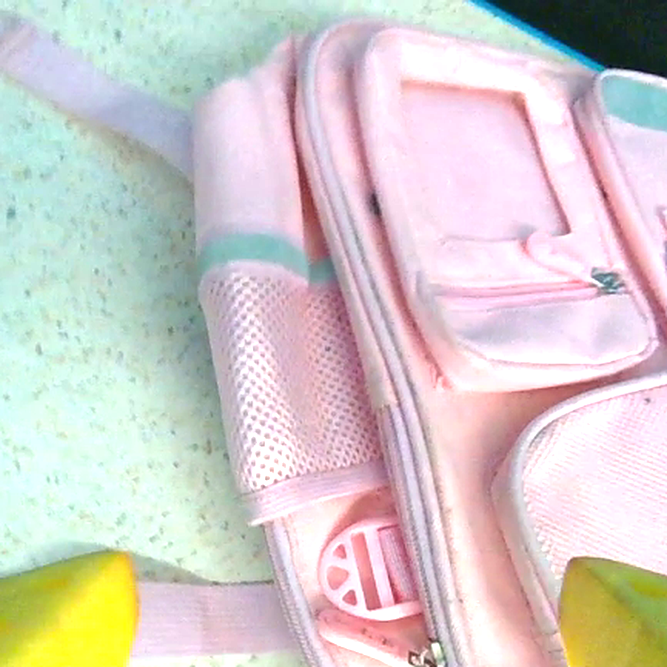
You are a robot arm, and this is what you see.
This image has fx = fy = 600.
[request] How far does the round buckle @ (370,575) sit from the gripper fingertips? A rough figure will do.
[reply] 4 in
